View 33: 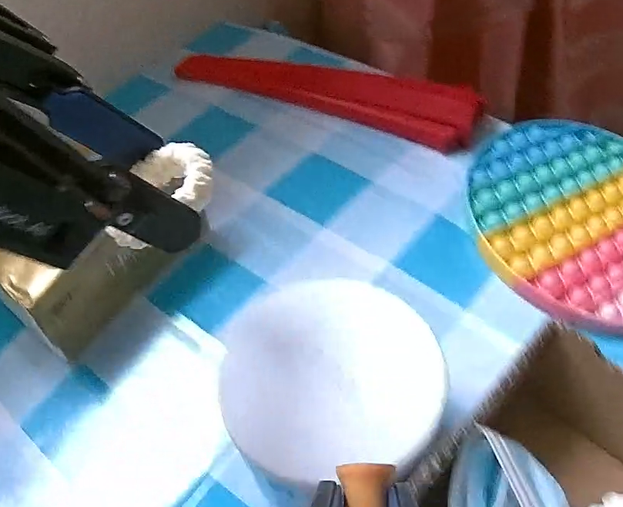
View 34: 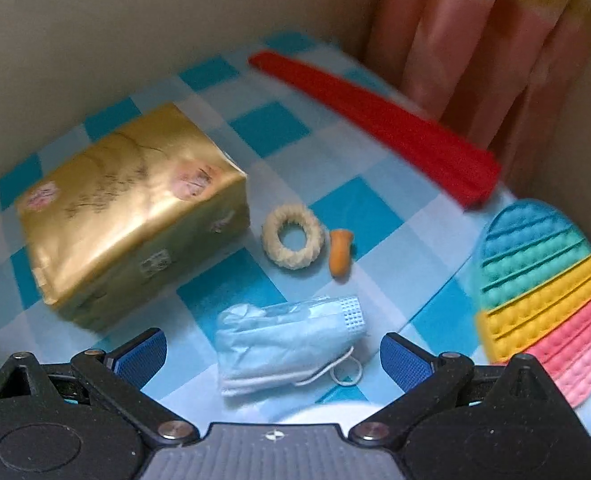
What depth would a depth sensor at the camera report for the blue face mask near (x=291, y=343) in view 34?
7in.
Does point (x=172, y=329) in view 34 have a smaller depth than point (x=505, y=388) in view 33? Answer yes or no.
Yes.
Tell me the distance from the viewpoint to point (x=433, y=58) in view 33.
25in.
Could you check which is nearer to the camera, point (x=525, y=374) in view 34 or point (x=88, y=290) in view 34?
Point (x=525, y=374) in view 34.
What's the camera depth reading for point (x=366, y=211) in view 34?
10in.
